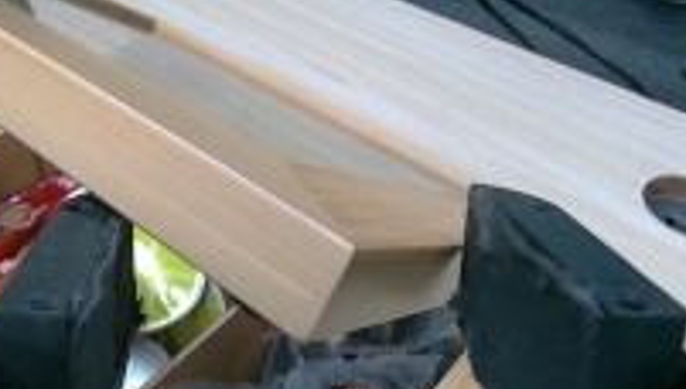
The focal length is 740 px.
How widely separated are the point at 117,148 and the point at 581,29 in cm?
185.4

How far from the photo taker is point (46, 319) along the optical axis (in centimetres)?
6.6

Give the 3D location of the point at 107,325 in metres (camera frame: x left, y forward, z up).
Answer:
(0.025, 0.077, -0.014)

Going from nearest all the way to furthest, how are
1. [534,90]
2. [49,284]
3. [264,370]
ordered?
[49,284] → [264,370] → [534,90]

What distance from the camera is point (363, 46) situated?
516 millimetres

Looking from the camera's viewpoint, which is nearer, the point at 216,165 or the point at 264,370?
the point at 216,165

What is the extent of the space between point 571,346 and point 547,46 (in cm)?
174.8

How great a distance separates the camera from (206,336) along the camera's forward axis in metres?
0.24

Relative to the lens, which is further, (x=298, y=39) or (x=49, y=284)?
(x=298, y=39)

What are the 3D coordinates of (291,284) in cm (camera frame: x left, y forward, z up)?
(0.6, 7.9, -1.0)

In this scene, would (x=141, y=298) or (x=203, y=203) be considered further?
(x=141, y=298)

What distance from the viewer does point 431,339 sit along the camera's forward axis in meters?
0.28

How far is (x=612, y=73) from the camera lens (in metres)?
1.69

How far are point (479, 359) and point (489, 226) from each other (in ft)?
0.06

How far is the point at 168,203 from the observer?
8.3 cm

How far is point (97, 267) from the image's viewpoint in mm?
76

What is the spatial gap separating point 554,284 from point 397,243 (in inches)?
0.67

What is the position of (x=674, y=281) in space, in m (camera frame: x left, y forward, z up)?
(-0.160, 0.391, -0.043)

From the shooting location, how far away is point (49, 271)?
7.4 cm

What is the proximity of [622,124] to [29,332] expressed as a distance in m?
0.46

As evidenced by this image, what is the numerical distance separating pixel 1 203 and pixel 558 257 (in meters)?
0.30

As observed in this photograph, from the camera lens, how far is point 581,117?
19.04 inches

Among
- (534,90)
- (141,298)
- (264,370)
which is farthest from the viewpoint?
(534,90)
